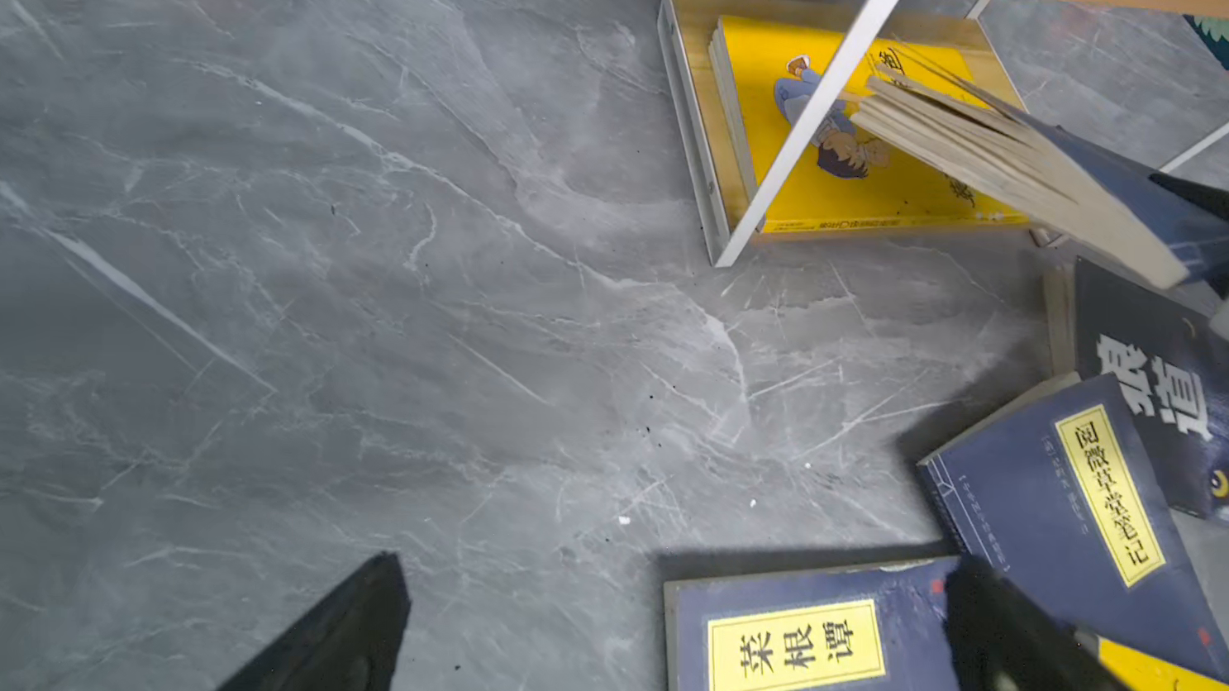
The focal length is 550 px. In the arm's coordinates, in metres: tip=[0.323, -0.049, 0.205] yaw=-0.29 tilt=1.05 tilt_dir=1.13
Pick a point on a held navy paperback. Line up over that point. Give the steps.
Held navy paperback: pixel (1019, 164)
Spot straight below the gripper: (583, 619)
Error right in the picture ≈ 0.129 m
Error up in the picture ≈ 0.127 m
Picture right, in the arm's axes = (cos(yaw), sin(yaw)) = (cos(-0.29), sin(-0.29)) = (0.958, -0.286)
Picture up, in the arm's axes = (-sin(yaw), cos(yaw)) = (0.286, 0.958)
Move = error right · picture right + error up · picture up = 0.129 · (0.958, -0.286) + 0.127 · (0.286, 0.958) = (0.160, 0.085) m
Goal = tip + move = (0.323, -0.049) + (0.160, 0.085) = (0.483, 0.036) m
Distance to move = √(0.160² + 0.085²) = 0.181 m
Lined up already (within 0.02 m)? 0.181 ≥ 0.02, so no
